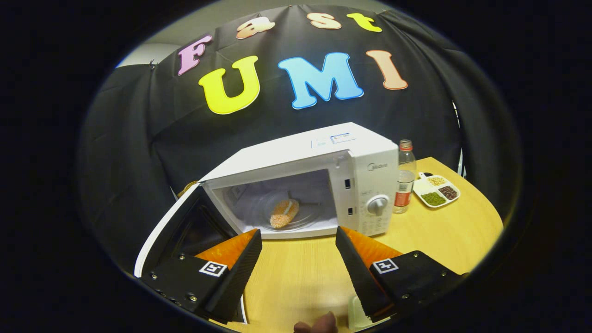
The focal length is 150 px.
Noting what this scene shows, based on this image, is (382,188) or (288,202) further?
(288,202)

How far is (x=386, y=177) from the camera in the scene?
8.29 inches

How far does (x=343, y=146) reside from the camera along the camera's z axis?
0.784ft

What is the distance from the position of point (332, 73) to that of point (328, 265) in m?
0.75

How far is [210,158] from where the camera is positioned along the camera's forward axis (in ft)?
2.12

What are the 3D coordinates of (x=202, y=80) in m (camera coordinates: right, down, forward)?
(-0.455, -0.489, 0.479)

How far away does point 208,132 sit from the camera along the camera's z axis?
23.31 inches

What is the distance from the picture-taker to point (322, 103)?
55.2 centimetres

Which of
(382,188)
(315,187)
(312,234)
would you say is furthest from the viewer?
(315,187)

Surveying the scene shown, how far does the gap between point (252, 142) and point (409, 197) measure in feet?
2.02

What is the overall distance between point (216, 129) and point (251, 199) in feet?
1.32

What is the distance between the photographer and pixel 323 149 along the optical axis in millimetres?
255

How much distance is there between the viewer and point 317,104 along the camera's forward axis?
1.817 ft

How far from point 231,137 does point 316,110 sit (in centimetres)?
39.6

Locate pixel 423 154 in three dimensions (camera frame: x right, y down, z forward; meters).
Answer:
(0.658, -0.092, 0.556)

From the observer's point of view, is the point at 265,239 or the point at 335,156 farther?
the point at 265,239

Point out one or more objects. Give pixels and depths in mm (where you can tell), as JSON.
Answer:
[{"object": "snack tray", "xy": [436, 189]}, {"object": "wooden table", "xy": [444, 231]}, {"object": "door", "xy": [171, 231]}, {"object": "food", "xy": [284, 212], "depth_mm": 356}, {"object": "glass turntable", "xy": [305, 218]}, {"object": "bottle", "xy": [405, 182], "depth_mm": 279}]

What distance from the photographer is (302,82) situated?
51.7 cm
